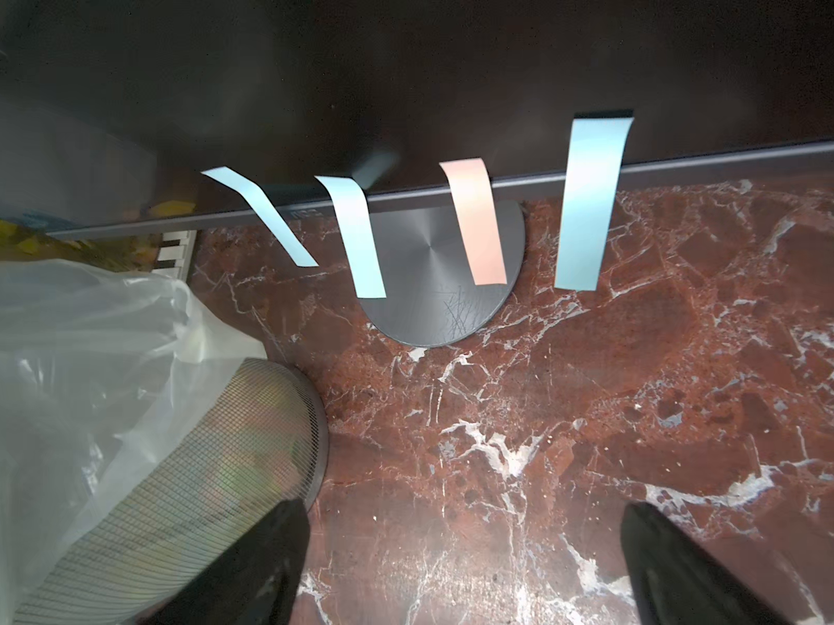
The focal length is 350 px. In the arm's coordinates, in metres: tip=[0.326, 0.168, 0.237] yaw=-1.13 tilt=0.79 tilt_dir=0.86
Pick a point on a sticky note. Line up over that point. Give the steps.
Sticky note: at (596, 135)
Where the gripper would land: (564, 442)
Offset right in the image ~ 0.042 m
Offset up in the image ~ 0.116 m
Image right, in the arm's axes = (cos(yaw), sin(yaw)) = (cos(-1.13), sin(-1.13)) = (0.427, -0.904)
Image up, in the arm's axes = (-sin(yaw), cos(yaw)) = (0.904, 0.427)
Move = offset right * image right + offset up * image up = 0.042 * (0.427, -0.904) + 0.116 * (0.904, 0.427) = (0.123, 0.012) m
New position = tip + move = (0.326, 0.168) + (0.123, 0.012) = (0.449, 0.180) m
Length of the move = sqrt(0.123**2 + 0.012**2) = 0.124 m
Already lined up (within 0.02 m)? 0.124 >= 0.02, so no
